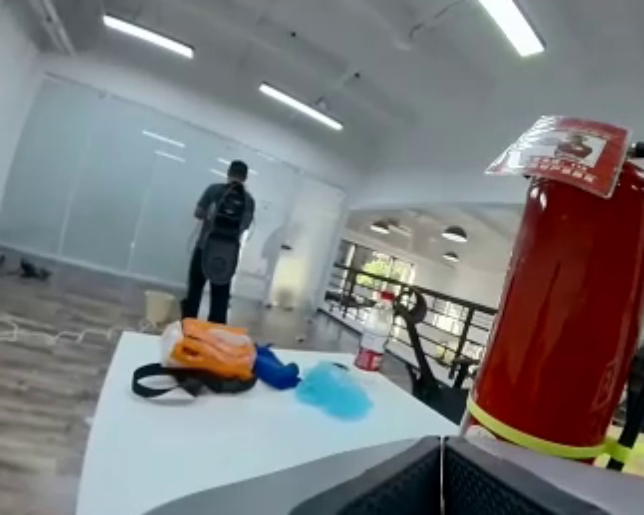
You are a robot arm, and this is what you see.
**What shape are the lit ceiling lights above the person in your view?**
Long, thin straight bars

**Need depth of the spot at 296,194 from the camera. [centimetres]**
531cm

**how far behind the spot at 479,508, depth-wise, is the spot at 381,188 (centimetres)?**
506cm

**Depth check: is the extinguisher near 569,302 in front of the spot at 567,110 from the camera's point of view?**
yes

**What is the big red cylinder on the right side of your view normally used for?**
It is normally used for putting out fires.

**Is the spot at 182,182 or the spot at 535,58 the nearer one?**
the spot at 535,58

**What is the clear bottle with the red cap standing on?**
The bottle is standing on the white table.

